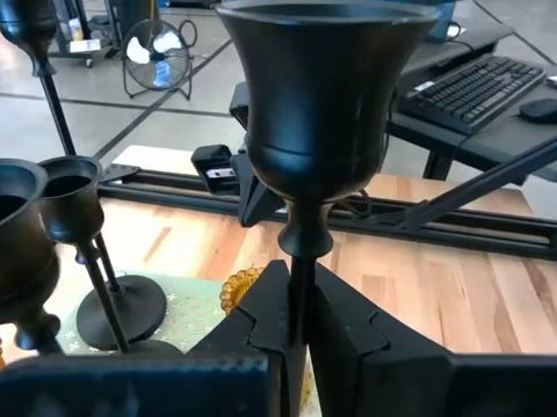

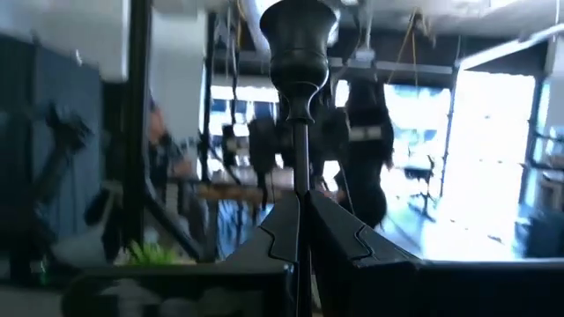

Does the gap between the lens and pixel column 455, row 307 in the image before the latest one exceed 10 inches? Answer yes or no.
Yes.

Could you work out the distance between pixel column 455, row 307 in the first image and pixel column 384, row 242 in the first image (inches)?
5.3 inches.

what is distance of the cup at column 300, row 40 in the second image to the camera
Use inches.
4.3 inches.

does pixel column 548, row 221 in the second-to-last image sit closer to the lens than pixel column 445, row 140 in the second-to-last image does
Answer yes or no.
Yes.

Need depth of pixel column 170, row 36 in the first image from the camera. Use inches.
128.8 inches.

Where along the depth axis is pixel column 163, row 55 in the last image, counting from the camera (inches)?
122.8 inches.

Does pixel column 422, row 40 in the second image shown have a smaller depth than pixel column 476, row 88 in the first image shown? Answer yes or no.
No.

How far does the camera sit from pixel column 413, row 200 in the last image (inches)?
179.0 inches.

